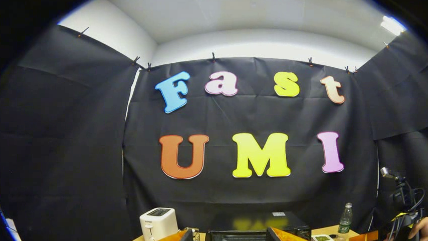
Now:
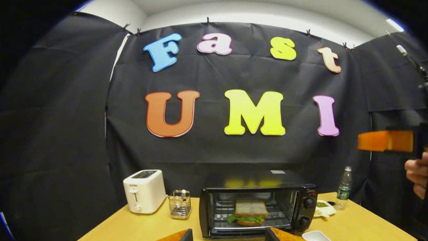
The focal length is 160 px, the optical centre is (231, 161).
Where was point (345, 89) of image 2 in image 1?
[349, 120]
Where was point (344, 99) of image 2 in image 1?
[348, 131]
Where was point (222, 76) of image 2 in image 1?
[230, 119]
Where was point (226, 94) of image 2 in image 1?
[234, 138]
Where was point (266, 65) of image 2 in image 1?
[271, 104]
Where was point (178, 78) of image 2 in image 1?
[189, 121]
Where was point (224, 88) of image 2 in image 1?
[231, 131]
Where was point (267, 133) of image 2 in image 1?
[273, 175]
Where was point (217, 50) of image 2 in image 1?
[224, 91]
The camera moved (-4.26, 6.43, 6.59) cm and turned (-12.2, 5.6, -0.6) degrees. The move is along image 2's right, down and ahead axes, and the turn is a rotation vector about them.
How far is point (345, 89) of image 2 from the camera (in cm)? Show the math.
In image 1: (349, 120)
Lens distortion: too large to triangulate
Depth by eye: about 77.4 cm
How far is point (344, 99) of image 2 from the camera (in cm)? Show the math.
In image 1: (348, 131)
Lens distortion: too large to triangulate
Depth by eye: about 79.0 cm
